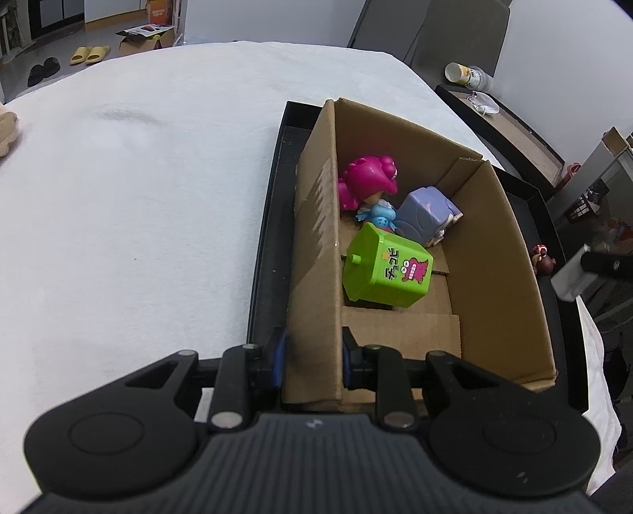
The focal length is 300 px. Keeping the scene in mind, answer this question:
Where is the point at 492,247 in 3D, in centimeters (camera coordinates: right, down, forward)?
(13.8, -1.3, 19.7)

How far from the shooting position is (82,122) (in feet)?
0.80

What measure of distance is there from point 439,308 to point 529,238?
24.2 cm

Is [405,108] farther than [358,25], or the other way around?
[358,25]

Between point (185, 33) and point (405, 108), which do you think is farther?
point (185, 33)

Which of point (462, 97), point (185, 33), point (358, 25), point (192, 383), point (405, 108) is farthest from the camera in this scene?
point (358, 25)

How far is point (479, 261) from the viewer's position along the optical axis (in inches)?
8.21

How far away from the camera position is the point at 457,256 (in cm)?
23.5

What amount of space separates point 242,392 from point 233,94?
36.1 cm

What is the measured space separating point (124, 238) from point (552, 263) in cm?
46.6

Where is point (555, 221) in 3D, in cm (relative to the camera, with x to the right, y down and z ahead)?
(56.3, -10.0, 50.7)

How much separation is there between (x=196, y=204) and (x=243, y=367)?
17.8cm

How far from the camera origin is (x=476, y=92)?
61.4 cm

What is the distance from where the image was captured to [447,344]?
0.21m

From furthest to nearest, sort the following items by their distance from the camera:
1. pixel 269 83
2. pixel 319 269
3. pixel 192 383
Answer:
1. pixel 269 83
2. pixel 319 269
3. pixel 192 383

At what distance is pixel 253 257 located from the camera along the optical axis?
0.706ft

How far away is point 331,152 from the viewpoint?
152 millimetres

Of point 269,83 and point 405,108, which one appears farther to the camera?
point 405,108

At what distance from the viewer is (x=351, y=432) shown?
0.06 meters

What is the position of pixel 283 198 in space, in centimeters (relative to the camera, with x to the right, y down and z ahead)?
(-2.6, -5.7, 24.8)

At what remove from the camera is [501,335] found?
175 millimetres

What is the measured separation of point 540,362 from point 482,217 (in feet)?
0.41

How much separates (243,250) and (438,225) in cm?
15.2
